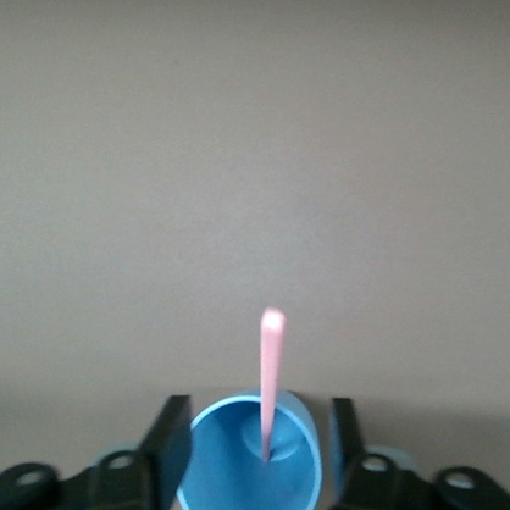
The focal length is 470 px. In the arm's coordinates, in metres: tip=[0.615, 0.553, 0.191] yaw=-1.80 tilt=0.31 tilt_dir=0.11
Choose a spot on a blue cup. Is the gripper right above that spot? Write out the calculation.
Blue cup: at (238, 499)
Where the gripper would land: (305, 375)
Offset right in the picture ≈ -0.037 m
Offset up in the picture ≈ -0.067 m
Picture right, in the arm's axes = (cos(yaw), sin(yaw)) = (cos(-1.80), sin(-1.80)) = (-0.227, -0.974)
Picture up, in the arm's axes = (-sin(yaw), cos(yaw)) = (0.974, -0.227)
Move = offset right × picture right + offset up × picture up = -0.037 × (-0.227, -0.974) + (-0.067) × (0.974, -0.227) = (-0.057, 0.051) m
New position = tip + move = (0.615, 0.553) + (-0.057, 0.051) = (0.558, 0.604) m
Distance to move = √((-0.057)² + 0.051²) = 0.076 m
Lined up (within 0.02 m)? 0.076 ≥ 0.02, so no
